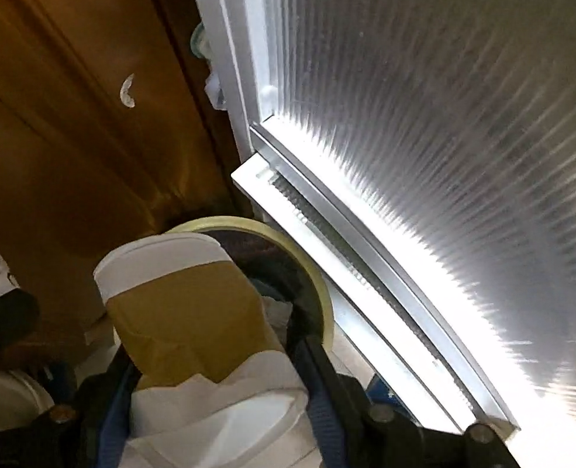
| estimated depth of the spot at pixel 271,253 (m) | 0.439 |
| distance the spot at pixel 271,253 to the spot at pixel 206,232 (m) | 0.084 |
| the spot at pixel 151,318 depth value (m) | 0.102 |
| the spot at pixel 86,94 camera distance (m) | 0.176 |
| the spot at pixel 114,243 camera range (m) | 0.338 |
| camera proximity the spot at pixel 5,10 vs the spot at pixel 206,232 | spot at pixel 5,10 |
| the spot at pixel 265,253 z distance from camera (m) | 0.453 |
